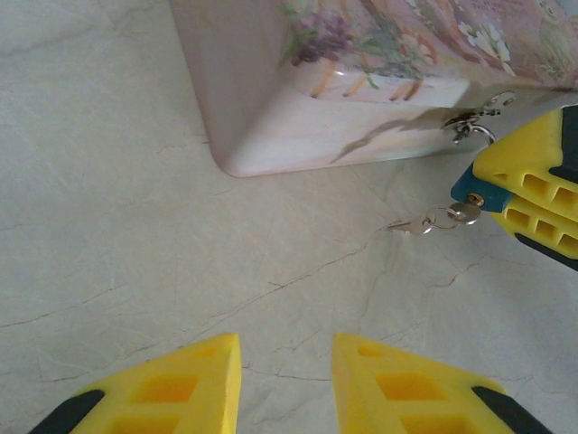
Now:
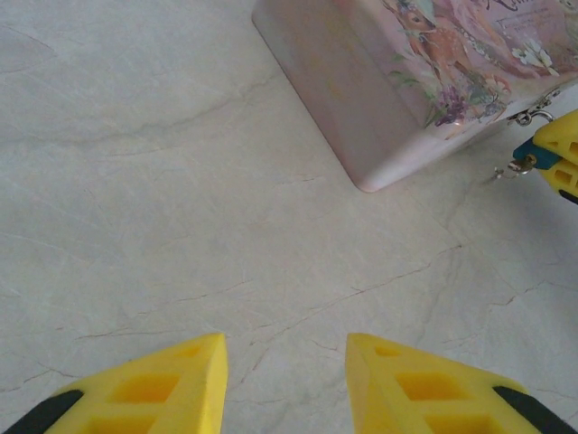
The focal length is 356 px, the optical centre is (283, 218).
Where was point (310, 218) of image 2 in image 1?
[212, 193]
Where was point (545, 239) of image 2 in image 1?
hidden
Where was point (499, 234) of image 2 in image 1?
[441, 205]
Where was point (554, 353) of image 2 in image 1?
[494, 334]
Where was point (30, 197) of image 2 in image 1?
out of view
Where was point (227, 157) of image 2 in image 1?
[87, 109]
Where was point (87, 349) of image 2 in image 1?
out of view
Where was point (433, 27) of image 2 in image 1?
out of view
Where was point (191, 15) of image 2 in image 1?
out of view
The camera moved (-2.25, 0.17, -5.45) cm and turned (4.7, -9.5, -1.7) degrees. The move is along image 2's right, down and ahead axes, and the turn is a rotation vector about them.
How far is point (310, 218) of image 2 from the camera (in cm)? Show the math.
In image 1: (212, 193)
Lens distortion: small
With the camera's turn undone = (212, 193) rotated by (-4.7, 9.5, 1.7) degrees = (272, 221)
Shift in x = 272 − 310 = -38 px
Pixels from centre = 272 − 283 = -11 px
Depth = (focal length × move right − pixels from centre × move ahead) / shift = (356 × (-2.25) − (-11) × (-5.45)) / (-38) = (-801 − 59.95) / (-38) = -860.95 / (-38) = 22.7 cm
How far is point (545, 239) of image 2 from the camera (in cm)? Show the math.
In image 1: hidden, so can't triangulate
Depth ≈ 29.9 cm
